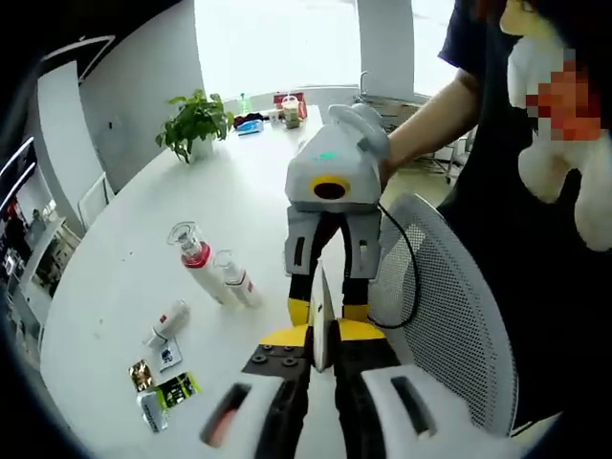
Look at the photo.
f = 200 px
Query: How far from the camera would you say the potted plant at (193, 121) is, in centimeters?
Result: 66.4 centimeters, roughly.
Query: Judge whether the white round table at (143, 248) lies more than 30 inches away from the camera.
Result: no
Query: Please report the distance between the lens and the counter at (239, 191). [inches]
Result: It's roughly 22.4 inches from the lens.
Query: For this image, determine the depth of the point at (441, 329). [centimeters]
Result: The point at (441, 329) sits about 19.1 centimeters away.
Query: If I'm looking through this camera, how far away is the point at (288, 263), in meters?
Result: Somewhere near 0.179 meters.
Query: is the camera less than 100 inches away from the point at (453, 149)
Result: yes
